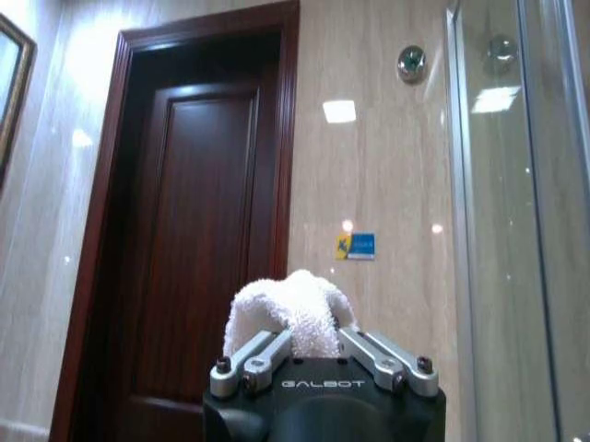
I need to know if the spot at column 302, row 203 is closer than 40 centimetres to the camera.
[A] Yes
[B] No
B
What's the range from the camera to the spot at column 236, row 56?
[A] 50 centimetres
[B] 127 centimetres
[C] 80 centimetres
B
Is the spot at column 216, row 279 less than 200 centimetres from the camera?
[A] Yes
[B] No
A
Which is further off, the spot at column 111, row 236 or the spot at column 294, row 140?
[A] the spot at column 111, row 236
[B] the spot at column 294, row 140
A
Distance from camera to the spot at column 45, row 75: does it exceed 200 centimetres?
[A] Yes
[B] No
B
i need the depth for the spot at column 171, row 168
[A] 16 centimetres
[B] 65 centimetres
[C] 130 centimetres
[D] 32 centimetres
C
